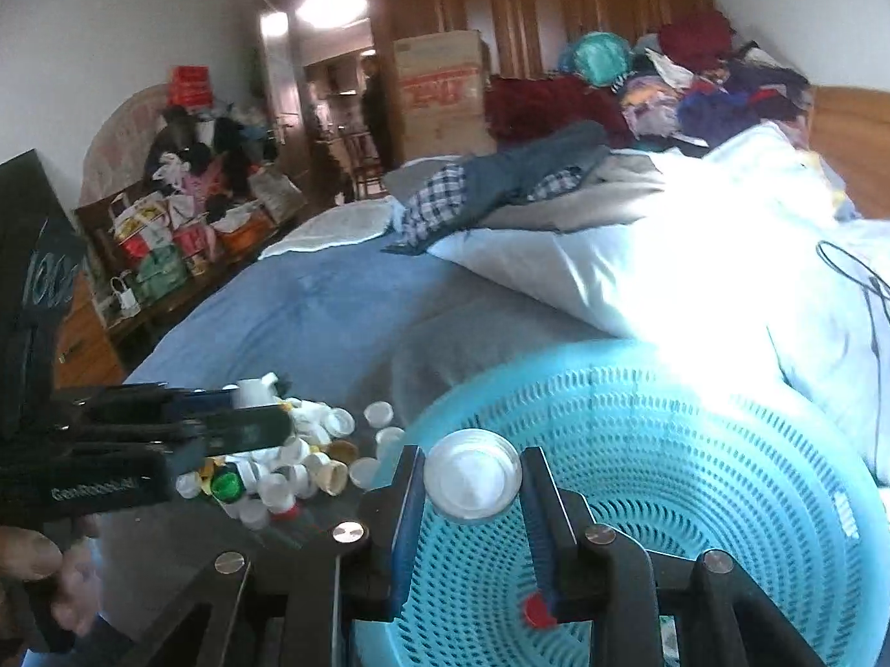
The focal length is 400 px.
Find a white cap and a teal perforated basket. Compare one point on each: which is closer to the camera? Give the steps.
White cap: pixel (472, 472), depth ≈ 10.8 cm
Teal perforated basket: pixel (687, 463), depth ≈ 32.4 cm
Comparison: 10.8 < 32.4
Closer to the camera: white cap
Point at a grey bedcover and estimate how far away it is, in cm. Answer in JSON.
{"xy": [361, 324], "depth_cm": 65.1}
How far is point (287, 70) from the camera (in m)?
1.965
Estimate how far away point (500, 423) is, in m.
0.321
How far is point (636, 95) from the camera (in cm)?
136.0
